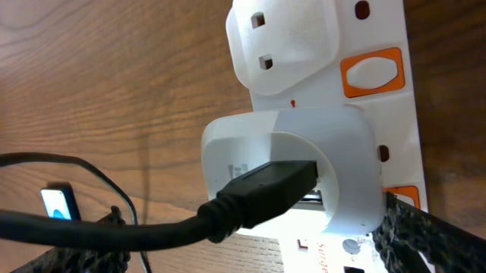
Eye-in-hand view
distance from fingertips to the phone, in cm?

30.7

